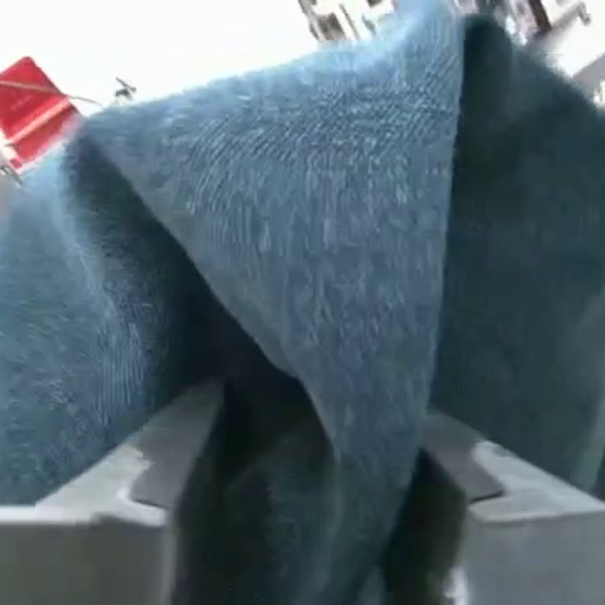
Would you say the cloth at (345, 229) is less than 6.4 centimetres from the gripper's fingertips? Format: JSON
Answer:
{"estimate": true}
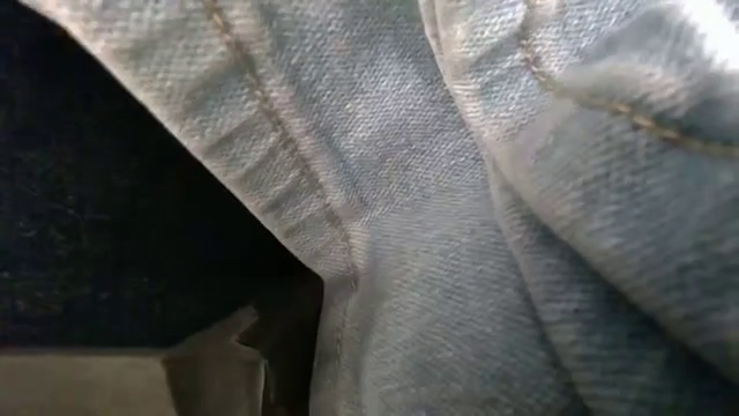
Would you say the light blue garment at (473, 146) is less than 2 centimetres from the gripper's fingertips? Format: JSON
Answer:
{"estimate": false}
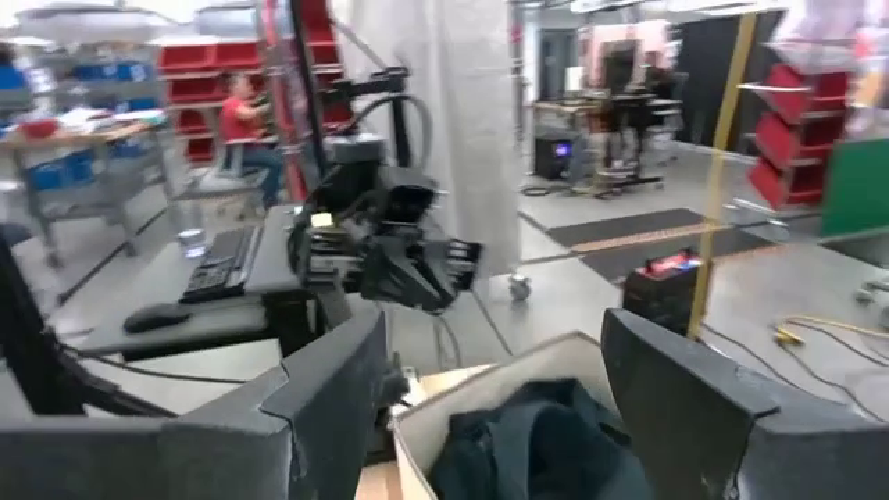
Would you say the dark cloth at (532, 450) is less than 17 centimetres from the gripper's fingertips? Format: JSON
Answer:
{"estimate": false}
